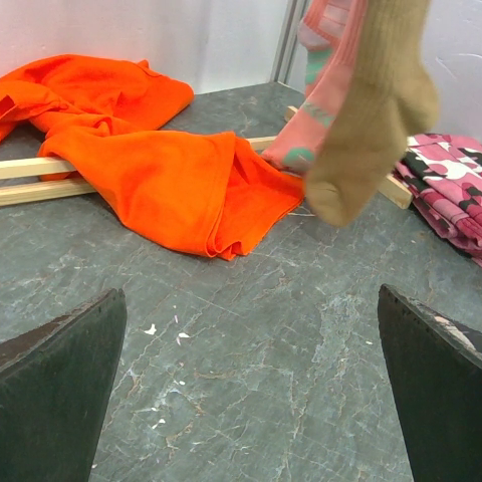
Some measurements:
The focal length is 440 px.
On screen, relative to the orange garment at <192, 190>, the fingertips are lower.
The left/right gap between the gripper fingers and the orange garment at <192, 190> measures 63 mm left.
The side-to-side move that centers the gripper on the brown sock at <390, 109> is 118 mm right.
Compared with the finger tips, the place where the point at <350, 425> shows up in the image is lower.
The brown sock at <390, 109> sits 372 mm from the camera.
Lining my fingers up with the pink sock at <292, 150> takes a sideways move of 44 mm right.
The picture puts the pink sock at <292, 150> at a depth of 481 mm.
